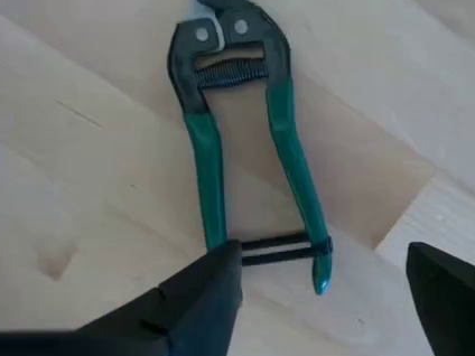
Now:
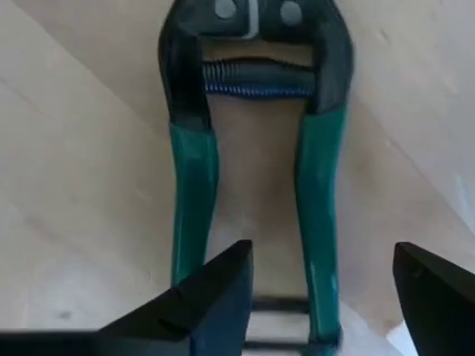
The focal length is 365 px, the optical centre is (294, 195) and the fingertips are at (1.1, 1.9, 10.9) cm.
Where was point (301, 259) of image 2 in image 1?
[292, 195]
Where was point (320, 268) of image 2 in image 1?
[306, 196]
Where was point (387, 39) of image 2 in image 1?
[309, 29]
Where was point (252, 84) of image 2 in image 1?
[227, 77]
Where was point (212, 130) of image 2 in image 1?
[211, 114]
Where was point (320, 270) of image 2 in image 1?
[303, 198]
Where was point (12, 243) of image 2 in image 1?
[98, 227]
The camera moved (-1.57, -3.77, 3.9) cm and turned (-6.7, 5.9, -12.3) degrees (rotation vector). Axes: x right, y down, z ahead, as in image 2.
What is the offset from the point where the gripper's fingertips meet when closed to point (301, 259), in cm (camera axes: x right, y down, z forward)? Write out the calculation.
In image 1: (292, 195)
Lens distortion: small
With the camera's turn undone = (292, 195) rotated by (6.7, -5.9, 12.3) degrees = (259, 148)
Shift in y = 148 − 259 = -111 px
Pixels from centre = 148 − 195 = -47 px
Depth = (focal length × move down − pixels from centre × move ahead) ÷ shift = (365 × (-3.77) − (-47) × 3.9) ÷ (-111) = (-1376.05 − (-183.3)) ÷ (-111) = -1192.75 ÷ (-111) = 10.7 cm
Right of the camera = (x − centre x) × depth ÷ focal length = (301 − 294) × 10.7 ÷ 365 = 0.2 cm
Down from the camera = (y − centre y) × depth ÷ focal length = (259 − 195) × 10.7 ÷ 365 = 1.9 cm
From the fingertips = (right, down, depth) − fingertips = (0.2, 1.9, 10.7) − (1.1, 1.9, 10.9) = (-0.9, 0.0, -0.2) cm
Between the fingers? yes
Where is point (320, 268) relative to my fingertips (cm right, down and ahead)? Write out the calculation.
In image 1: (306, 196)
Lens distortion: small
With the camera's turn undone = (306, 196) rotated by (6.7, -5.9, 12.3) degrees = (273, 152)
Shift in y = 152 − 268 = -116 px
Pixels from centre = 152 − 195 = -43 px
Depth = (focal length × move down − pixels from centre × move ahead) ÷ shift = (365 × (-3.77) − (-43) × 3.9) ÷ (-116) = (-1376.05 − (-167.7)) ÷ (-116) = -1208.35 ÷ (-116) = 10.4 cm
Right of the camera = (x − centre x) × depth ÷ focal length = (320 − 294) × 10.4 ÷ 365 = 0.7 cm
Down from the camera = (y − centre y) × depth ÷ focal length = (268 − 195) × 10.4 ÷ 365 = 2.1 cm
From the fingertips = (right, down, depth) − fingertips = (0.7, 2.1, 10.4) − (1.1, 1.9, 10.9) = (-0.4, 0.2, -0.5) cm
Between the fingers? yes
